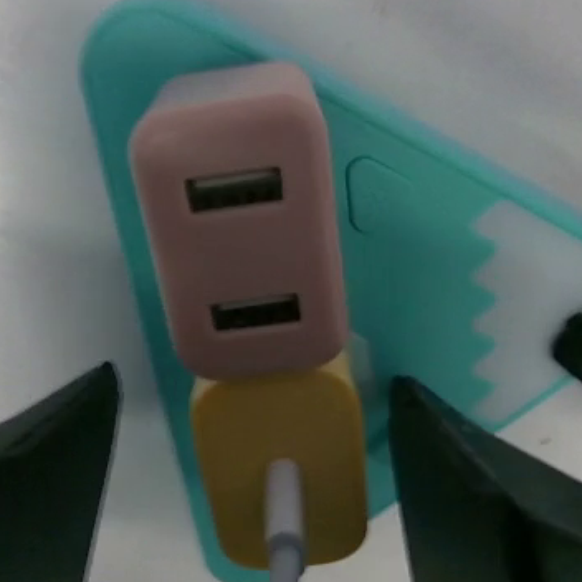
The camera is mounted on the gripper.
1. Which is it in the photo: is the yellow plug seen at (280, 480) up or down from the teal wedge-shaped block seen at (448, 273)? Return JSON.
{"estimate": "down"}
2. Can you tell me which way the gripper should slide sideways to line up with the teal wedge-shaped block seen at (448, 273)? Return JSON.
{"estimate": "right"}
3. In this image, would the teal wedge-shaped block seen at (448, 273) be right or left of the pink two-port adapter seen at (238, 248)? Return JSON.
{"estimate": "right"}
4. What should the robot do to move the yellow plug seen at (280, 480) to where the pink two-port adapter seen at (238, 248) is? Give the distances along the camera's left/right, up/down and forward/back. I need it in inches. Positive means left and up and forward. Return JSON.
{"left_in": 0.3, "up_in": 1.6, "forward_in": -0.5}
